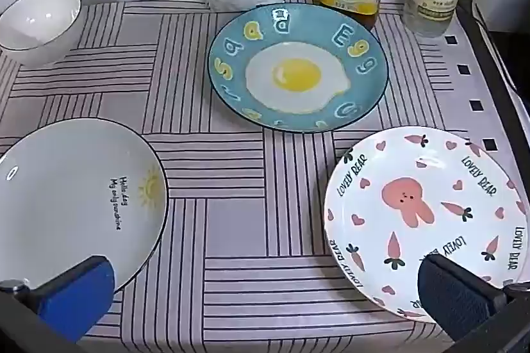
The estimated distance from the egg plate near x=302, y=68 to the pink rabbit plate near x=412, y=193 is 18.5 cm.
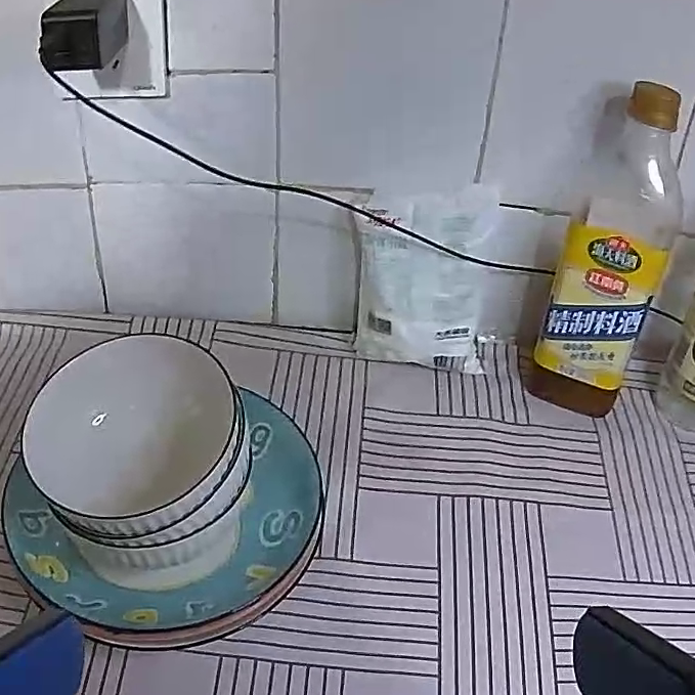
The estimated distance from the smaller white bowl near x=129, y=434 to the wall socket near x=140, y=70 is 26.7 cm.
